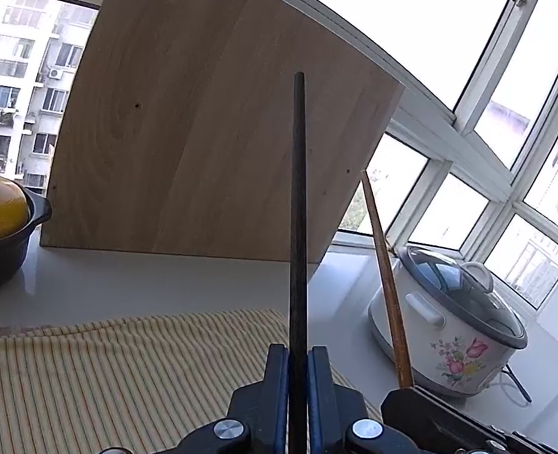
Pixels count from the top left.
Prompt: is the camera less than 60 cm away from the flowered rice cooker at (448, 329)
Response: yes

Prompt: is the camera less than 100 cm away from the wooden board at (203, 123)
Response: yes

Prompt: is the camera less than 65 cm away from the surface at (528, 240)
Response: no

Prompt: is the camera less than 10 cm away from the surface at (22, 319)
Response: no

Prompt: is the camera less than 65 cm away from the surface at (208, 398)
Response: yes

Prompt: is the camera less than 50 cm away from the surface at (335, 131)
Response: no

Prompt: I want to know how far the surface at (126, 312) is from the camera.
Response: 40.4 cm

